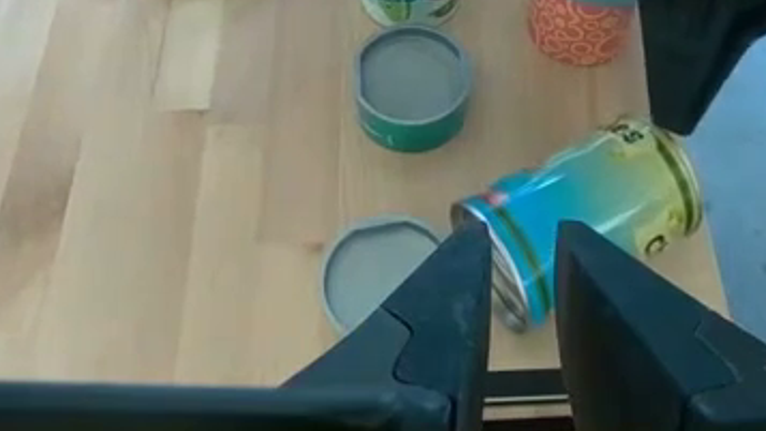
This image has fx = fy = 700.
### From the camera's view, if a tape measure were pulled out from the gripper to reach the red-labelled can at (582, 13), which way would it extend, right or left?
right

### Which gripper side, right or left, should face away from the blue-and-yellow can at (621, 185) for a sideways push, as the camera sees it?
left

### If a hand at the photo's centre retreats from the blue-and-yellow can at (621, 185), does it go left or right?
left

